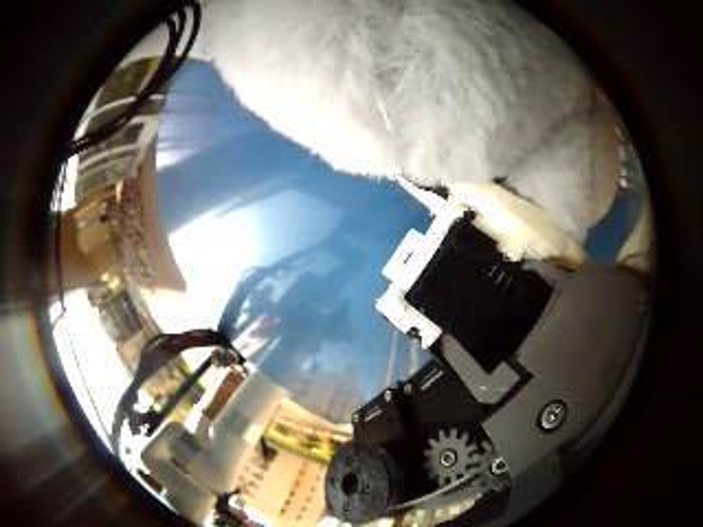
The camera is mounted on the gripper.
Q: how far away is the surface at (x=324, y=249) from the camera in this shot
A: 9.9 centimetres
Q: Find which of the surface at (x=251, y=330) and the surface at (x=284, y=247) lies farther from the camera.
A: The surface at (x=251, y=330)
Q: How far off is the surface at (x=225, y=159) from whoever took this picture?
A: 9.1 centimetres
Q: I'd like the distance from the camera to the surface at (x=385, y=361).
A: 12.7 centimetres
